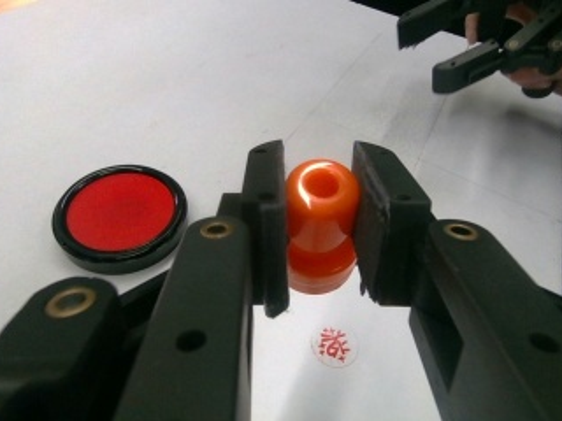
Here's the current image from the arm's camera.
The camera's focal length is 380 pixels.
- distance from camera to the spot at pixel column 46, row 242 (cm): 20
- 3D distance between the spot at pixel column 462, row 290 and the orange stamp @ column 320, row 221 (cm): 4
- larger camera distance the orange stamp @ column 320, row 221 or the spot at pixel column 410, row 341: spot at pixel column 410, row 341
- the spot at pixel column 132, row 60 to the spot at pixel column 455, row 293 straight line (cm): 34
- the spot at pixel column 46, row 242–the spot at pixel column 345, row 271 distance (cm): 17
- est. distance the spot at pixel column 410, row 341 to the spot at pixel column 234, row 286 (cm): 16
